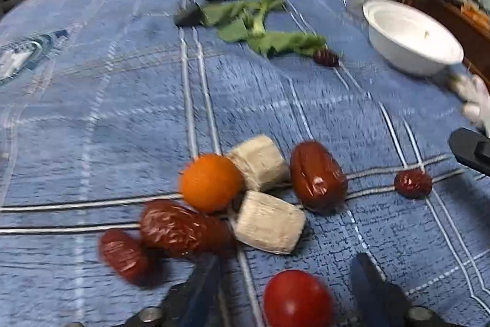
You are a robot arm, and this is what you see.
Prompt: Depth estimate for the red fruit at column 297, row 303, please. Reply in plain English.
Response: It's about 10.3 centimeters away.

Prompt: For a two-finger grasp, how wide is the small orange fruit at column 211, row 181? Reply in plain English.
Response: It measures about 2.7 centimeters.

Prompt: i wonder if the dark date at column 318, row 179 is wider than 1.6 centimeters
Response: yes

